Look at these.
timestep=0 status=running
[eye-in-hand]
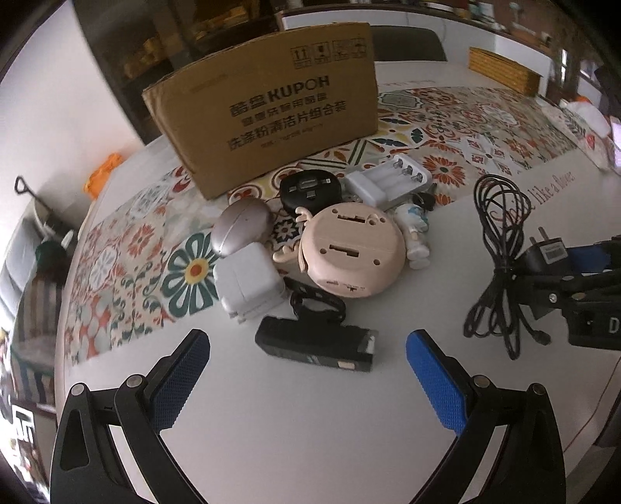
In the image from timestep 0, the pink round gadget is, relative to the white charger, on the right.
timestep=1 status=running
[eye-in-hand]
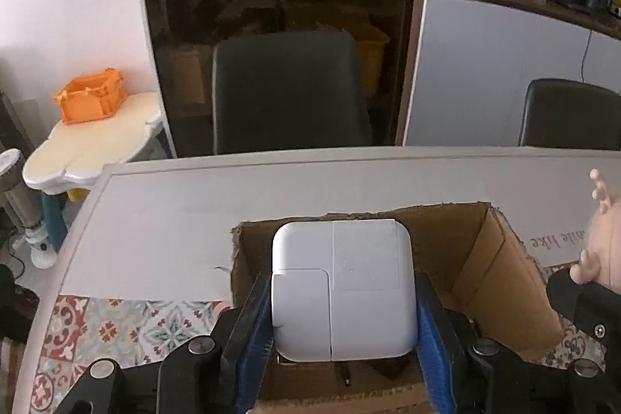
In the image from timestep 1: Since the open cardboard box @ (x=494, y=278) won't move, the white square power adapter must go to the right in the image to meet it.
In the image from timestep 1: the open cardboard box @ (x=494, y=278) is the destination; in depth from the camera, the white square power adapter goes farther
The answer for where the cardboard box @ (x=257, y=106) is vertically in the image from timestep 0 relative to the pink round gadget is up.
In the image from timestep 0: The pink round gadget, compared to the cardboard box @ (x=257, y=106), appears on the right side in the image.
